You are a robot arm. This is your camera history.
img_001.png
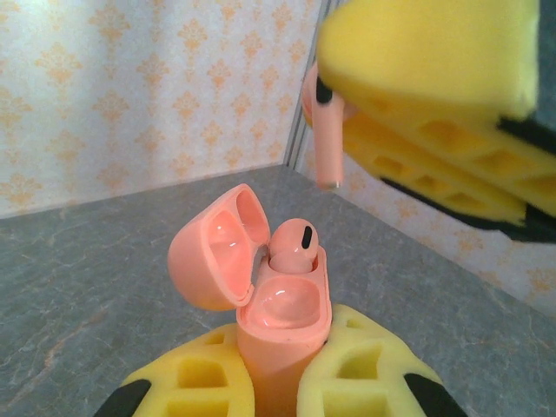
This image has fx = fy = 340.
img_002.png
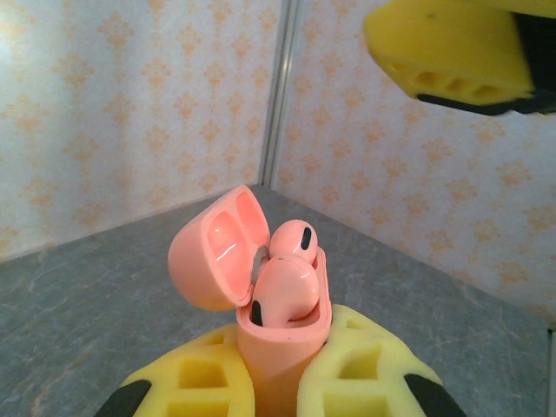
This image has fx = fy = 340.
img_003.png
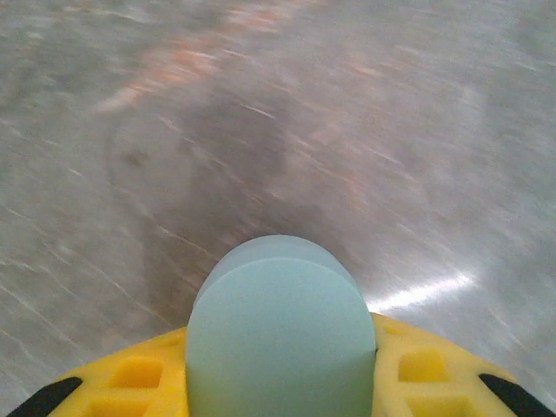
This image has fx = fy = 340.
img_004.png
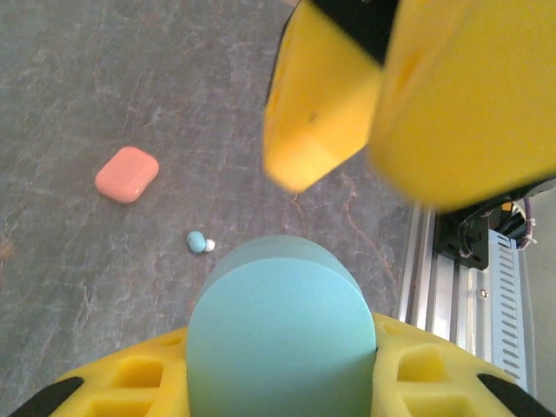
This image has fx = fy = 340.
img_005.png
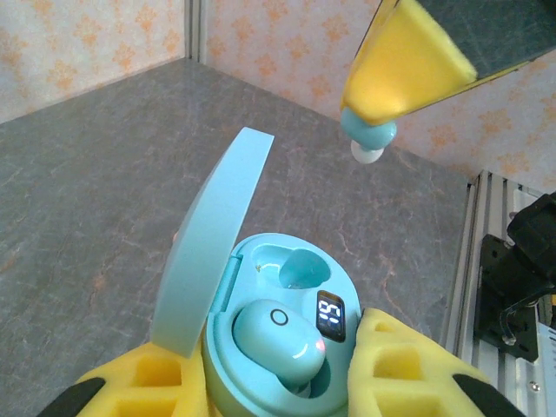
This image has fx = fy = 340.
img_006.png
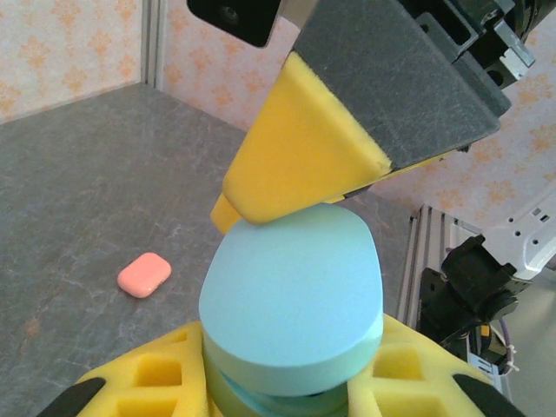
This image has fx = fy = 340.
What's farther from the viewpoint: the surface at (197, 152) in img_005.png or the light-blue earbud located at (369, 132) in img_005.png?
surface at (197, 152) in img_005.png
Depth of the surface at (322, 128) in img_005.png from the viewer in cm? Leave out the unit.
70.3
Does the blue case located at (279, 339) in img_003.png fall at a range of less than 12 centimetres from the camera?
Yes.
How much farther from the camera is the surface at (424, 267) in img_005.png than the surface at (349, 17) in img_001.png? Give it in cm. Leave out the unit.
40.9
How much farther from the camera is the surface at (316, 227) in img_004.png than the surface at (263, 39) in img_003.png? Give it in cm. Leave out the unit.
29.3
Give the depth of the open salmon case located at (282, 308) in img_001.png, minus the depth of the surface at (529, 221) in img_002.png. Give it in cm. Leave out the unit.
-54.6
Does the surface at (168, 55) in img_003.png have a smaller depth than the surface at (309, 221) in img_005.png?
Yes.
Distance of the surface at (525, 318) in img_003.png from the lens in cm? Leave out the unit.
12.0
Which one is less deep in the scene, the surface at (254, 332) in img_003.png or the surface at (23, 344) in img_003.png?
surface at (254, 332) in img_003.png
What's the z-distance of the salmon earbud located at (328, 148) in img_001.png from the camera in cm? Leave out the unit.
7.2
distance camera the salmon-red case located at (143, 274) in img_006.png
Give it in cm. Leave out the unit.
40.8
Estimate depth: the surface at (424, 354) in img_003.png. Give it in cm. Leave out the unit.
6.9
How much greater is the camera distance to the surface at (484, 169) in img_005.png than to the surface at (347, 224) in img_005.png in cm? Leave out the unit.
18.9
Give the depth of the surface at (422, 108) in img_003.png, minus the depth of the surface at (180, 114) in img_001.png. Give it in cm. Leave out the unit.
-55.8
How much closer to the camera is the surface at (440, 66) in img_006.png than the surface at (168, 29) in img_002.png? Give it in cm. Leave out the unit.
53.3
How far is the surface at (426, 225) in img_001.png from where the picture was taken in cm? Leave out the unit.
75.6
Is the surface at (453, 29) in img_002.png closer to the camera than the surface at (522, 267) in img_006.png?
Yes.
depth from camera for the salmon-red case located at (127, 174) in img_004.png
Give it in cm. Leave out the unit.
33.6
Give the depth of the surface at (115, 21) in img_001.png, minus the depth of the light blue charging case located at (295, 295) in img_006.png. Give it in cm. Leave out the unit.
43.4
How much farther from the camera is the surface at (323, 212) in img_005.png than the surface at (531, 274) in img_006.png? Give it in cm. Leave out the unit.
13.9
